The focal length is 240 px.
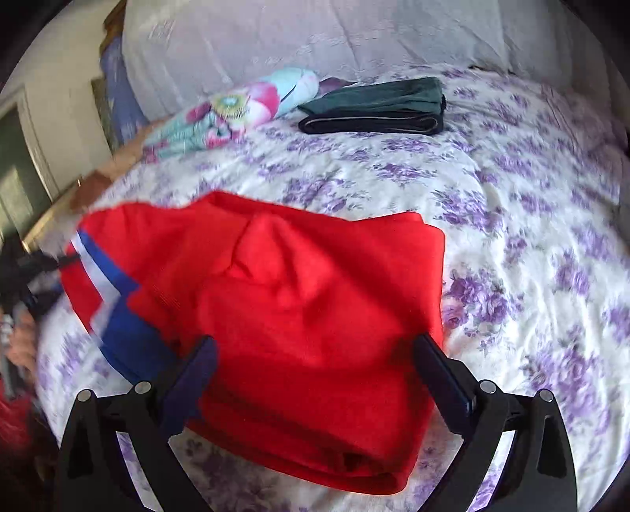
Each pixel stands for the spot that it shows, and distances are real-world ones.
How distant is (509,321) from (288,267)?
0.450ft

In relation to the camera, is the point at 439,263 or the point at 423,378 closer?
the point at 423,378

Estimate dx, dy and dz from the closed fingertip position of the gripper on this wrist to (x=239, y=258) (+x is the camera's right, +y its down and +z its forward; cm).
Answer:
(-4.8, -4.3, 1.4)

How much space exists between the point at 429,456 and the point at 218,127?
1.850ft

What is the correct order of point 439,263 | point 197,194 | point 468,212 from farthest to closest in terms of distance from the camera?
point 197,194 → point 468,212 → point 439,263

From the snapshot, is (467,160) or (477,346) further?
(467,160)

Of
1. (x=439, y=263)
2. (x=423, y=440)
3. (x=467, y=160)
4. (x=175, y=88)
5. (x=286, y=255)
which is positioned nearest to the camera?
(x=423, y=440)

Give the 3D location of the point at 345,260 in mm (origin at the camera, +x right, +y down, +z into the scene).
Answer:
(16, -5, 137)

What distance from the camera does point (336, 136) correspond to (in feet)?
1.156

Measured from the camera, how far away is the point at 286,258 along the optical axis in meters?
0.144

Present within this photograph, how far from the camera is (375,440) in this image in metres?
0.078

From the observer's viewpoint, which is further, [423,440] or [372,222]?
[372,222]

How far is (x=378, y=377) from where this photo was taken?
0.098m

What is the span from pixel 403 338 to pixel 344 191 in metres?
0.156

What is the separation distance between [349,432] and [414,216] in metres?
0.132

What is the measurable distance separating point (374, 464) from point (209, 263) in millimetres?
148

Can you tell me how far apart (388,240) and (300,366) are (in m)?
0.083

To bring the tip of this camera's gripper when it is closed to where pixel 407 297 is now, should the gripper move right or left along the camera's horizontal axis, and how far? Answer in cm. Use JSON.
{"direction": "right", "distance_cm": 4.5}

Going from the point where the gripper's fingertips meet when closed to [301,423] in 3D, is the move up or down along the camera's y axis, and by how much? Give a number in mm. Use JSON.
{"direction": "down", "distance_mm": 27}

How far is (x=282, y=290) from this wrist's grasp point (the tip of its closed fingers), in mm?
32

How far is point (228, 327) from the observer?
0.373ft

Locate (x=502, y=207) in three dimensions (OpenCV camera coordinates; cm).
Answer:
(17.6, -5.8, 17.4)

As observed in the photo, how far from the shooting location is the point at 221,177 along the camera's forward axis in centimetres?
32.3

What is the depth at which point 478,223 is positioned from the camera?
0.164 meters

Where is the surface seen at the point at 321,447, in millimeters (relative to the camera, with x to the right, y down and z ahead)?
(2, 75, 82)

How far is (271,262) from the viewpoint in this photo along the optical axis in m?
0.143

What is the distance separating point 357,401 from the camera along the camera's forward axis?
90 mm
